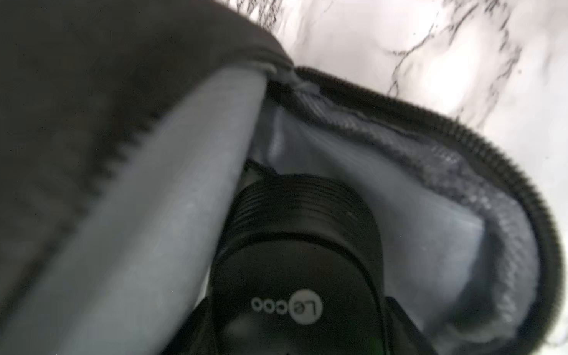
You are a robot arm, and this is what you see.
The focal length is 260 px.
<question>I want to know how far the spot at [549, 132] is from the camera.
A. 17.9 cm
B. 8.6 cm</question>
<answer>B.</answer>
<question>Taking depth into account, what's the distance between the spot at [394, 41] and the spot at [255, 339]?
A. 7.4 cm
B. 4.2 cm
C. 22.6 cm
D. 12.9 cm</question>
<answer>D.</answer>
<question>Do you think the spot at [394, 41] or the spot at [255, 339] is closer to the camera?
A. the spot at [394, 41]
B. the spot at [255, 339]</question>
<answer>B.</answer>
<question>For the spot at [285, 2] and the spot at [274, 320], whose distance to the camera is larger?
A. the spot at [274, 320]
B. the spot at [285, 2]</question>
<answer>B.</answer>
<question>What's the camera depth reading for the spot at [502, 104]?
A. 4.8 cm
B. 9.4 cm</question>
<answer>B.</answer>
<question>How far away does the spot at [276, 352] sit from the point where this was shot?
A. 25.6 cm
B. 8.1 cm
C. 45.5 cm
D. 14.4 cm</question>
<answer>B.</answer>
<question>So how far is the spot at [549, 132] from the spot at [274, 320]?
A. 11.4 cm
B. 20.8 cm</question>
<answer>A.</answer>
